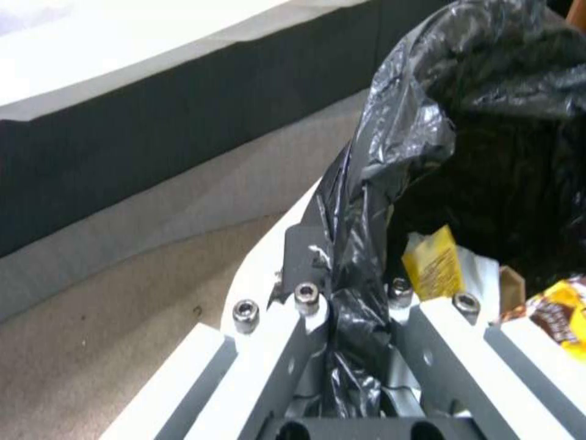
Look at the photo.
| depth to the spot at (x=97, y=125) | 32 centimetres |
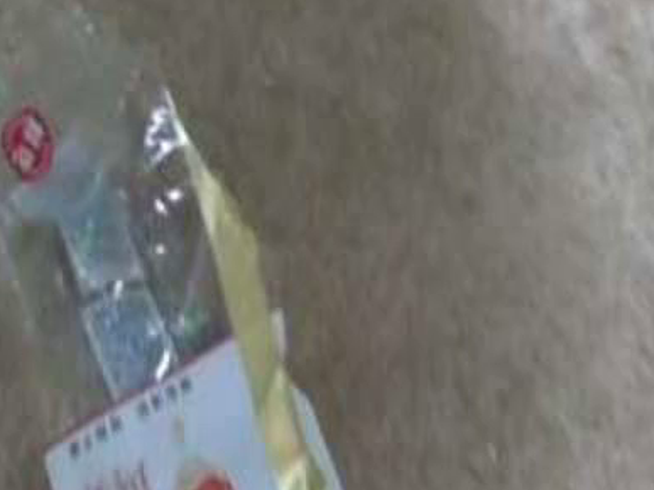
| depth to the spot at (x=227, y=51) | 24 centimetres |
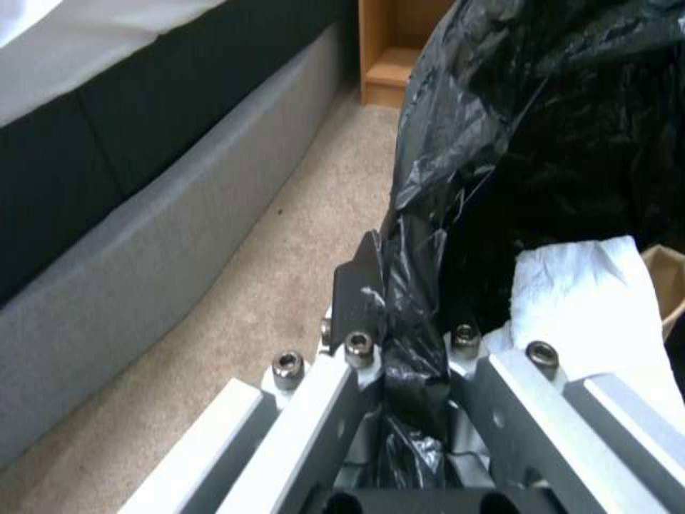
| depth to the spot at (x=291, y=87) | 73 centimetres |
